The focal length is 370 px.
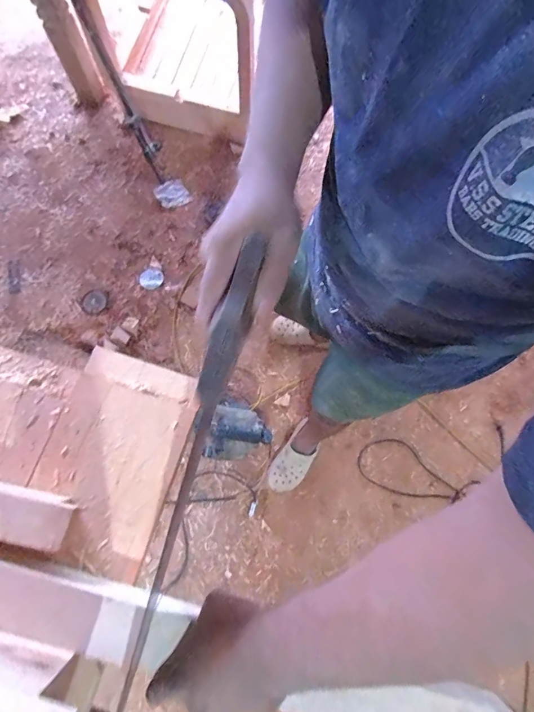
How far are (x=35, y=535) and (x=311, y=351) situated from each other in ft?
3.514

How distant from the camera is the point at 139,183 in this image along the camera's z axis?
4.875 ft

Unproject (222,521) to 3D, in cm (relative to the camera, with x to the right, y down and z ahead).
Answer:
(-14.8, 55.5, 122.8)

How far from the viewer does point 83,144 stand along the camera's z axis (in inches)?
60.74

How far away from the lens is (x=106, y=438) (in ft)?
1.427

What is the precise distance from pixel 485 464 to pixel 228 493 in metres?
0.907

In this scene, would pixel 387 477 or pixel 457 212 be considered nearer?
pixel 457 212

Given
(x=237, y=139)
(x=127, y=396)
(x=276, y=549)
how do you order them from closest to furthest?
(x=127, y=396) < (x=276, y=549) < (x=237, y=139)

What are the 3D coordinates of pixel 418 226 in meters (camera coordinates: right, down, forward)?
(0.097, -0.082, 0.234)

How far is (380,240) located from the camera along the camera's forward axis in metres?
0.278

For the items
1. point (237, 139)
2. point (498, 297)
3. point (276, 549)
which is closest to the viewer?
point (498, 297)

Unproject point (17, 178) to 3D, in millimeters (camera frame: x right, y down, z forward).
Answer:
(-1015, -721, 1495)

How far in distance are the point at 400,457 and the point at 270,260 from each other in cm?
117.8

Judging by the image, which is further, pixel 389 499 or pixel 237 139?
pixel 237 139

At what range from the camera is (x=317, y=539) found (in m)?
1.214

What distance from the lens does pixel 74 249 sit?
1404mm

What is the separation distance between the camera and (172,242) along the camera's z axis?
1.420 m

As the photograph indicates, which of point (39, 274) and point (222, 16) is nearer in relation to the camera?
point (39, 274)

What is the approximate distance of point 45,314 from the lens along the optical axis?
1.342 meters

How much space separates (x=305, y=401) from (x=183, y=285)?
0.626 metres

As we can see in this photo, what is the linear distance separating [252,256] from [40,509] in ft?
1.082

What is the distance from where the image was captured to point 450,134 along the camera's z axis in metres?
0.192

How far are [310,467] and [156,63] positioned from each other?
1.718 metres
